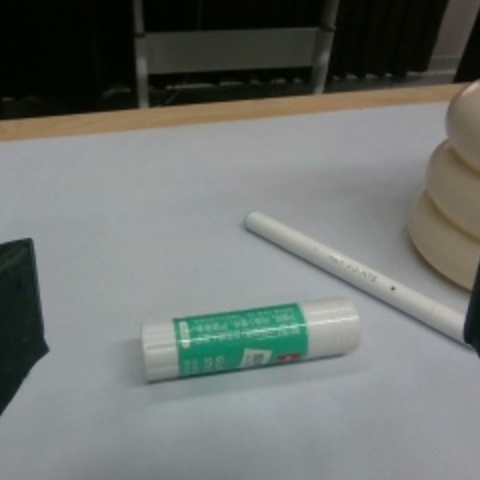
| the glue stick est. width | 23 mm |
| the glue stick span | 95 mm |
